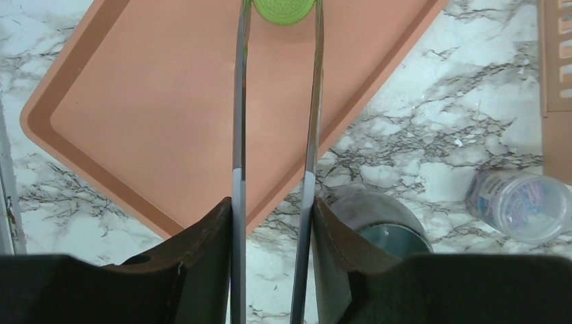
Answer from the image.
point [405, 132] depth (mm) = 289
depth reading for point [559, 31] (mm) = 252
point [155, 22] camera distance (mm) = 267
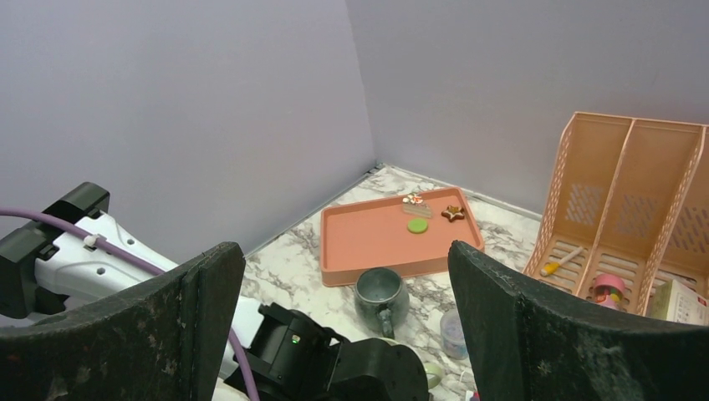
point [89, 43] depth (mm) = 577
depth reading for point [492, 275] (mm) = 101
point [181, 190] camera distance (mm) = 759
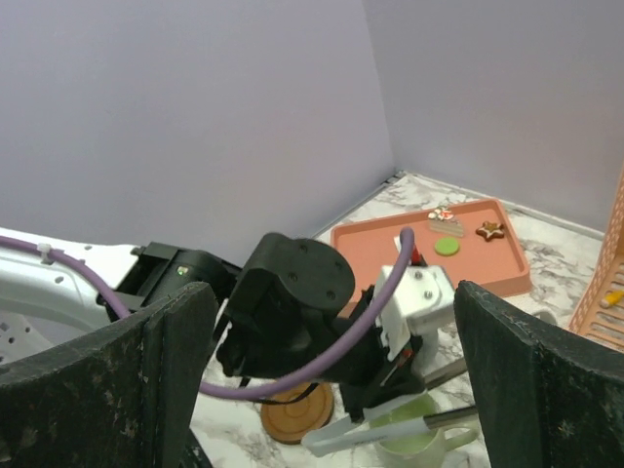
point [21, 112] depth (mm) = 609
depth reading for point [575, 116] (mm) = 650
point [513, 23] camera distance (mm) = 652
